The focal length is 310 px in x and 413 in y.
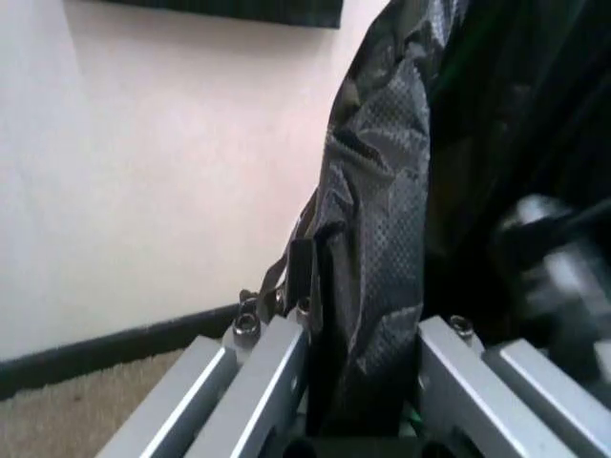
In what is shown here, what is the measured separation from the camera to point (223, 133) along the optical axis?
1.386 ft

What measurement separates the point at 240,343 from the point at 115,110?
0.36m

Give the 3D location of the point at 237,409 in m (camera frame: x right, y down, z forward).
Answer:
(-0.014, 0.028, 0.064)

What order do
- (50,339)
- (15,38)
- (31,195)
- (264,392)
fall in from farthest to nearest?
(50,339) > (31,195) > (15,38) > (264,392)

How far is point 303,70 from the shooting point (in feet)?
1.41

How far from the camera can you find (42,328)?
0.43 meters

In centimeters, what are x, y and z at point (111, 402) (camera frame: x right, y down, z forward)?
(-29.1, 19.5, 46.5)

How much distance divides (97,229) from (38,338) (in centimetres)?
16.1

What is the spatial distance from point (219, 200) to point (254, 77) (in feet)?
0.47

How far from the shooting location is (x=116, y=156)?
0.38 m

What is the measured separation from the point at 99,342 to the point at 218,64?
367 mm

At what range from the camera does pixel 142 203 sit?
418 mm

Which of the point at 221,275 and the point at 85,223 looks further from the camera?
the point at 221,275

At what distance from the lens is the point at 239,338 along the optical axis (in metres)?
0.09

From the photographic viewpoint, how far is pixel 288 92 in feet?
1.42

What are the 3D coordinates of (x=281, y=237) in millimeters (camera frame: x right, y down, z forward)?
(-38, 7, 537)

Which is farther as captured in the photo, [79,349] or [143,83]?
[79,349]

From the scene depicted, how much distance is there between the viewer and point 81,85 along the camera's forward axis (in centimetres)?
33.6

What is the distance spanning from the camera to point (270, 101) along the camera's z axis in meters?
0.43

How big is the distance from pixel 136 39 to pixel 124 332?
33.5 centimetres

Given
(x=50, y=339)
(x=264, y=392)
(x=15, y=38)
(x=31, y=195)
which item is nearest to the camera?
(x=264, y=392)

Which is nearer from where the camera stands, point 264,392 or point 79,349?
point 264,392

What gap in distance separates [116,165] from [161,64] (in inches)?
4.41
